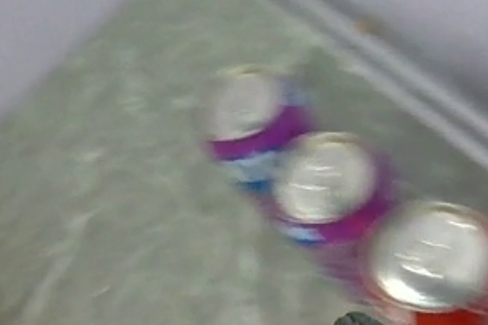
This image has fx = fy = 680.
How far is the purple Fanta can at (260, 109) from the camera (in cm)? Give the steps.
Actual size ≈ 6.3 cm
Endpoints: (226, 169), (280, 76)
Size in the image = √((280 - 226)² + (169 - 76)²) = 108 px
Depth = focal length · actual size / size in the image = 680 · 6.3 / 108 = 39.7 cm
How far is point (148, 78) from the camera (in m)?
0.62
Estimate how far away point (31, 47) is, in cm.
68.5
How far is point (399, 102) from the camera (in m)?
0.48
